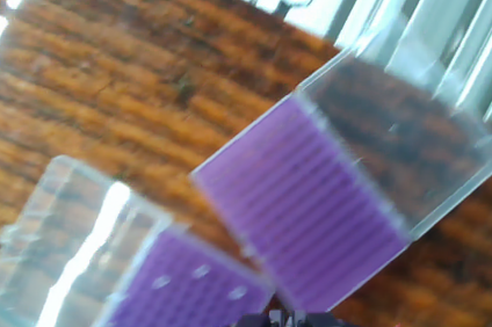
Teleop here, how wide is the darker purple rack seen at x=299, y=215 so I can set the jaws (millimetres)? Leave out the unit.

120

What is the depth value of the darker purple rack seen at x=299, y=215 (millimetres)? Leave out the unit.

328

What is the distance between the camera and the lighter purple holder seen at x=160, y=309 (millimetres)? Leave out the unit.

328

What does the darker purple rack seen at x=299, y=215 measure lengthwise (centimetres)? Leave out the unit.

17.4

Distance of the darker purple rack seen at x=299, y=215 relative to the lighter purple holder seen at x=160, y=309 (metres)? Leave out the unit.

0.105

